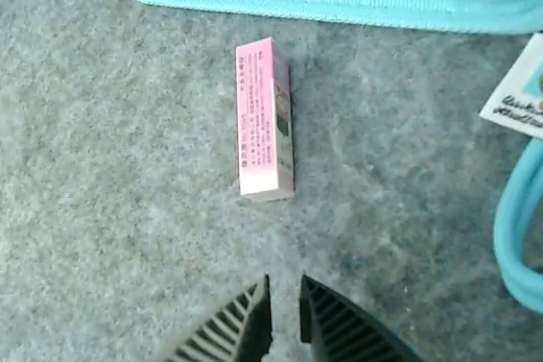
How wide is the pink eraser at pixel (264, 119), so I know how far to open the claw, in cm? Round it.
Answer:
2
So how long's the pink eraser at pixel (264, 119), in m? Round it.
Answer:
0.06
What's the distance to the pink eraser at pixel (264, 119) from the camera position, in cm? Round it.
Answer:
15
